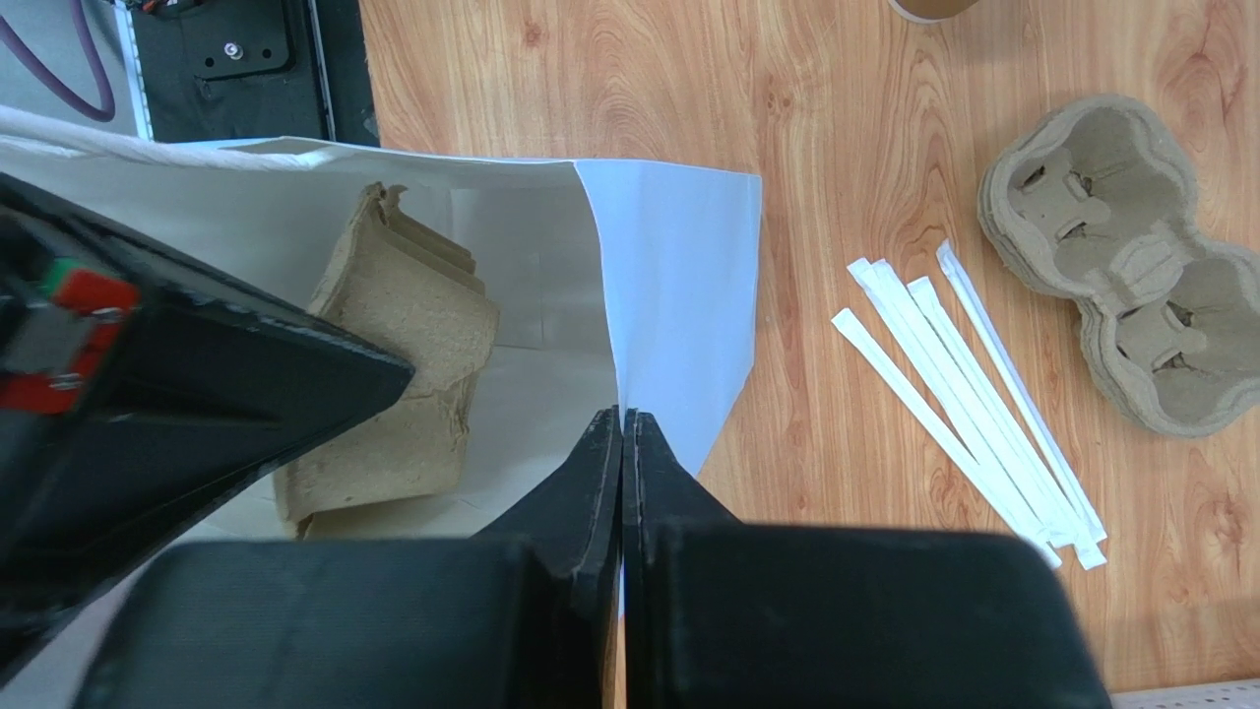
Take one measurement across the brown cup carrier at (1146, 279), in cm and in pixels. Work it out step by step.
True size ≈ 21.2 cm
Opposite edges: (1037, 127), (1242, 413)
Size in pixels = √((1242 − 1037)² + (413 − 127)²) = 352 px
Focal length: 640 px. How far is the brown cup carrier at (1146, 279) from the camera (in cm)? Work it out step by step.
Depth = focal length × true size ÷ size in pixels = 640 × 21.2 ÷ 352 = 38.5 cm
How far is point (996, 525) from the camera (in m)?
0.45
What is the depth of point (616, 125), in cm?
43.3
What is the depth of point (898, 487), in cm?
44.9
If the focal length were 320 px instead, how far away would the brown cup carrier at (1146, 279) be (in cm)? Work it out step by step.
Depth = focal length × true size ÷ size in pixels = 320 × 21.2 ÷ 352 = 19.3 cm
